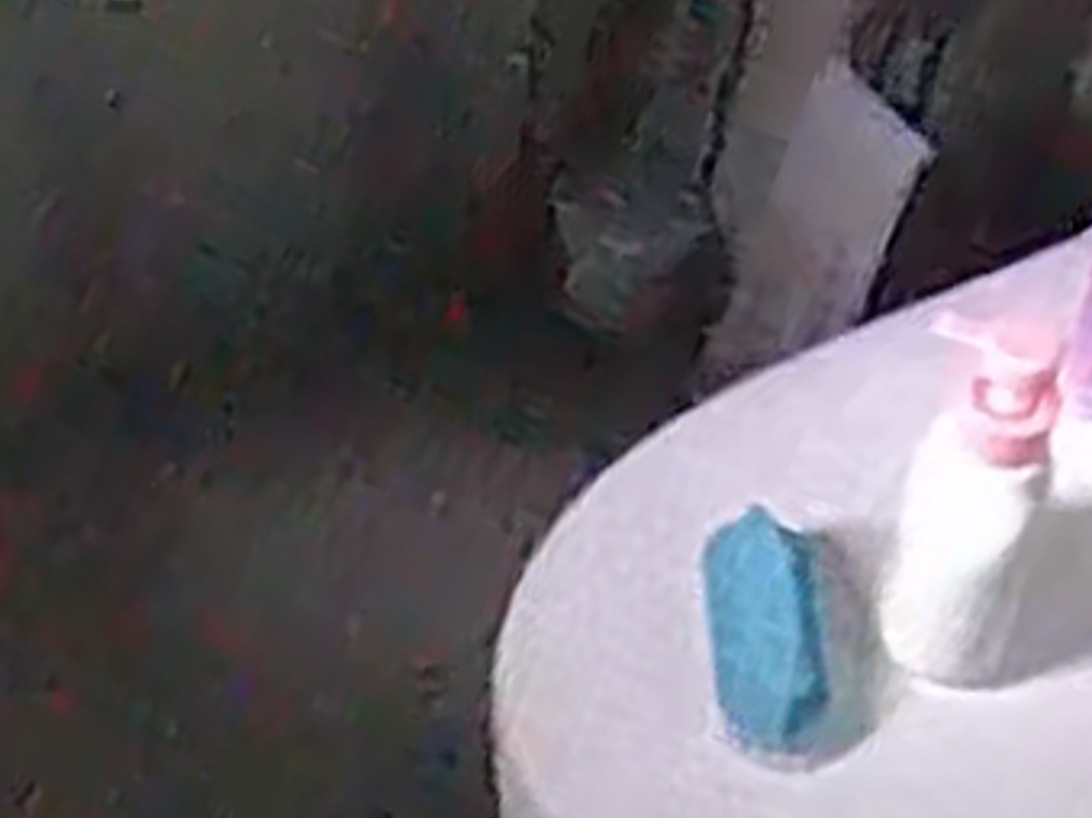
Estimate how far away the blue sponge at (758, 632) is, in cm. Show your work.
Edge pixels: (753, 508), (779, 758)
Real size ≈ 12.7 cm
Size in the image = √((779 − 753)² + (758 − 508)²) = 251 px
Focal length ≈ 2370 px
Depth = focal length × real size ÷ size in the image = 2370 × 12.7 ÷ 251 = 119.9 cm
